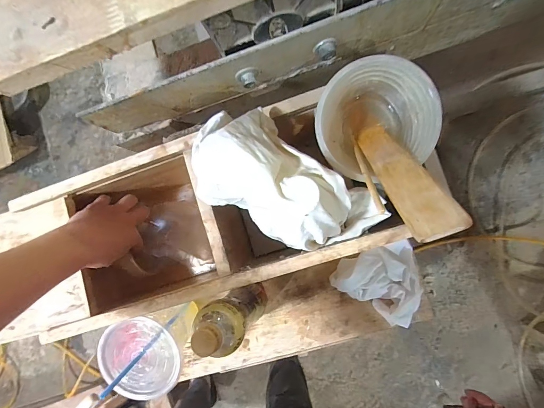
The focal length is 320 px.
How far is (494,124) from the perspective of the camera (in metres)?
0.955

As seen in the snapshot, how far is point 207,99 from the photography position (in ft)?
1.178

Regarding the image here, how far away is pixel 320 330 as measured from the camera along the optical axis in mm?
530

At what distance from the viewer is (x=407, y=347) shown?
1041mm

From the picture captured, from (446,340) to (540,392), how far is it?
10.63 inches

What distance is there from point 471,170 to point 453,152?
0.079 meters

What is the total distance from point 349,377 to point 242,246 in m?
0.845

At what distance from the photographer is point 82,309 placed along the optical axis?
396 millimetres

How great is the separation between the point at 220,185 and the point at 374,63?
0.186 meters

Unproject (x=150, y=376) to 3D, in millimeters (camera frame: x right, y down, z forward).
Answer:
(-160, 229, 420)

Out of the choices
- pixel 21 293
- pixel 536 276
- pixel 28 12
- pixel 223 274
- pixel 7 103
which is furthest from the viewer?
pixel 7 103

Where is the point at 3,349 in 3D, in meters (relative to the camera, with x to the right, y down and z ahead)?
(-1.058, 0.571, 1.249)

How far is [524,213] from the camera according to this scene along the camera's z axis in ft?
3.192

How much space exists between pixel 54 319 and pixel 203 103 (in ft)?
1.084

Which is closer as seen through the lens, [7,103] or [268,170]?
[268,170]

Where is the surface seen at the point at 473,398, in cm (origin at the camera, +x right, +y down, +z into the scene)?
(30.2, 29.2, 47.6)

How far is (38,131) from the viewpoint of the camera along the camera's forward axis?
4.132 ft

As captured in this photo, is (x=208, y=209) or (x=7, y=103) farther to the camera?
(x=7, y=103)

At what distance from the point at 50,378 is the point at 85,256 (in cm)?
124.4

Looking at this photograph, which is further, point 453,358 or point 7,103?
point 7,103

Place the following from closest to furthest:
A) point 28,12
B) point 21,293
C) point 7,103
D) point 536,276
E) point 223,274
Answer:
point 28,12, point 21,293, point 223,274, point 536,276, point 7,103

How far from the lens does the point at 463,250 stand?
1.012 metres

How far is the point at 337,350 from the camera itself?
1.068 meters
